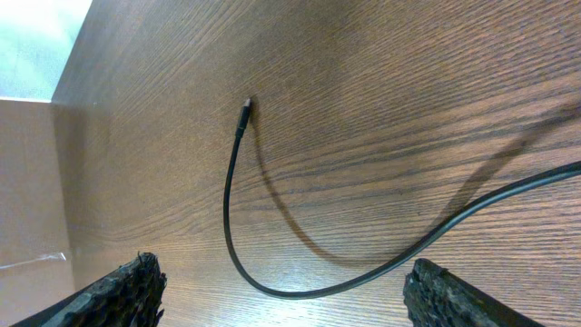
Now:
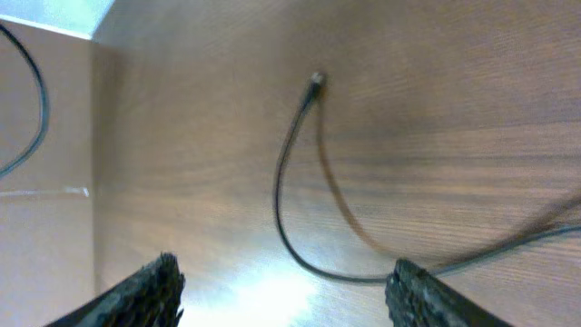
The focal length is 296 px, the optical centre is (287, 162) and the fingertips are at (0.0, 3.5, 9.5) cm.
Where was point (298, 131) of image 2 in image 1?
[240, 155]
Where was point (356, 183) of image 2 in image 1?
[297, 196]
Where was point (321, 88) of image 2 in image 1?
[252, 111]
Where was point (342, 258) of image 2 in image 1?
[300, 274]
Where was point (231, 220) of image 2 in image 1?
[198, 257]
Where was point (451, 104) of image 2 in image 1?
[362, 104]
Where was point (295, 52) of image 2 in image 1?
[226, 81]
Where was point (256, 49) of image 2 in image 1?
[194, 85]
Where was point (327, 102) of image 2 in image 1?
[260, 122]
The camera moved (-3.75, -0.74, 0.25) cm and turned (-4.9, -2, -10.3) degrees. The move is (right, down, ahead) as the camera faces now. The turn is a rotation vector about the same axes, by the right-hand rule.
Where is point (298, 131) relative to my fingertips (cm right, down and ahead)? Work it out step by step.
In image 1: (240, 155)
Lens distortion: small
With the camera's turn undone = (240, 155) rotated by (4.9, 2, 10.3) degrees = (254, 122)
Disparity in x = 254 - 298 = -44 px
Pixels from centre = 254 - 287 = -33 px
Depth = (focal length * move right - pixels from centre * move ahead) / disparity = (296 * (-3.75) - (-33) * 0.25) / (-44) = (-1110 - (-8.25)) / (-44) = -1101.75 / (-44) = 25.0 cm
Right of the camera = (x - centre x) * depth / focal length = (298 - 287) * 25.0 / 296 = 0.9 cm
Down from the camera = (y - centre y) * depth / focal length = (131 - 162) * 25.0 / 296 = -2.6 cm
From the fingertips = (right, down, depth) - fingertips = (0.9, -2.6, 25.0) - (0.0, 3.5, 9.5) = (0.9, -6.1, 15.5) cm
Between the fingers? no
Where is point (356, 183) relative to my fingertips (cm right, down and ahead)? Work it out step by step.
In image 1: (297, 196)
Lens distortion: small
With the camera's turn undone = (297, 196) rotated by (4.9, 2, 10.3) degrees = (303, 173)
Disparity in x = 303 - 356 = -53 px
Pixels from centre = 303 - 287 = 16 px
Depth = (focal length * move right - pixels from centre * move ahead) / disparity = (296 * (-3.75) - 16 * 0.25) / (-53) = (-1110 - 4) / (-53) = -1114 / (-53) = 21.0 cm
Right of the camera = (x - centre x) * depth / focal length = (356 - 287) * 21.0 / 296 = 4.9 cm
Down from the camera = (y - centre y) * depth / focal length = (183 - 162) * 21.0 / 296 = 1.5 cm
From the fingertips = (right, down, depth) - fingertips = (4.9, 1.5, 21.0) - (0.0, 3.5, 9.5) = (4.9, -2.0, 11.5) cm
Between the fingers? no
